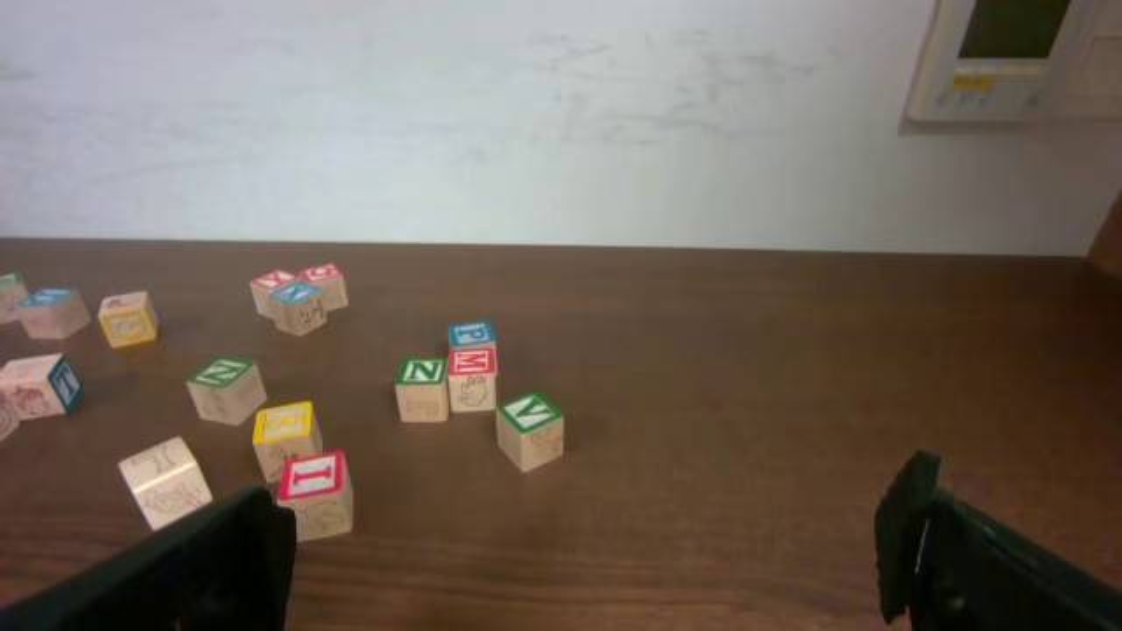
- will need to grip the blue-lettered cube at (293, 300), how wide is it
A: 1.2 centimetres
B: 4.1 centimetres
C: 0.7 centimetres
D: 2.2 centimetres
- B
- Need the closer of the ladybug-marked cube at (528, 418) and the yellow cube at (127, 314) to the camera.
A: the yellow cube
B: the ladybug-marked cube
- B
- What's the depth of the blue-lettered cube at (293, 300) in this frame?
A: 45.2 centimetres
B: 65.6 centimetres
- A
